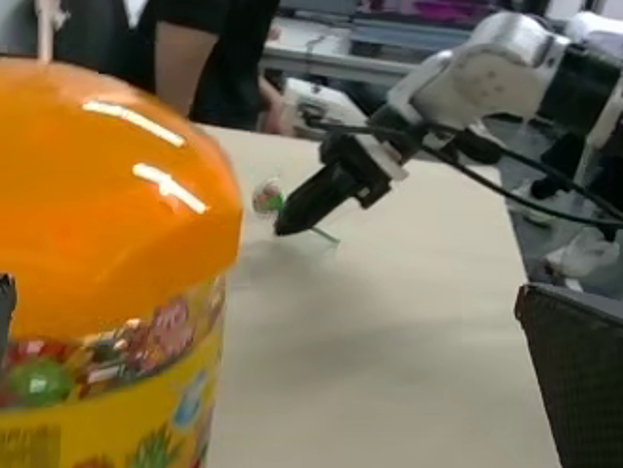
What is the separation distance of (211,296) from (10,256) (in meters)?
0.057

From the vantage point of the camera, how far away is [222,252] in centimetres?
18.8

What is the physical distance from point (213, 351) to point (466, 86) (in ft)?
1.157

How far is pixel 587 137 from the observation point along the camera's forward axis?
0.494 m

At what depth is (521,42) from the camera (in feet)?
1.579

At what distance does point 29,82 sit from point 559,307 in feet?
0.466

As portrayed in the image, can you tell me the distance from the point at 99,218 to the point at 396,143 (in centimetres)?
39.9

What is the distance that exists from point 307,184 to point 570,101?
0.634 feet

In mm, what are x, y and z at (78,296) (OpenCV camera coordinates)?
(-51, 14, 158)

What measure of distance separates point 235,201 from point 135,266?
0.037 m

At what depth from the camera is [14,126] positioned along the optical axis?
0.551 ft

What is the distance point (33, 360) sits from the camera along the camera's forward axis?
160mm

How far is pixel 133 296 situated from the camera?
16.7 centimetres

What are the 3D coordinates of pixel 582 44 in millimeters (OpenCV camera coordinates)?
(165, -117, 484)

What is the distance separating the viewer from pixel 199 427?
214mm

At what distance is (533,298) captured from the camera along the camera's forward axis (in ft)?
0.343

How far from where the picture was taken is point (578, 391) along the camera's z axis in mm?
90

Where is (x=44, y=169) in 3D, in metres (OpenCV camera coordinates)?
(-0.060, -0.015, 0.162)
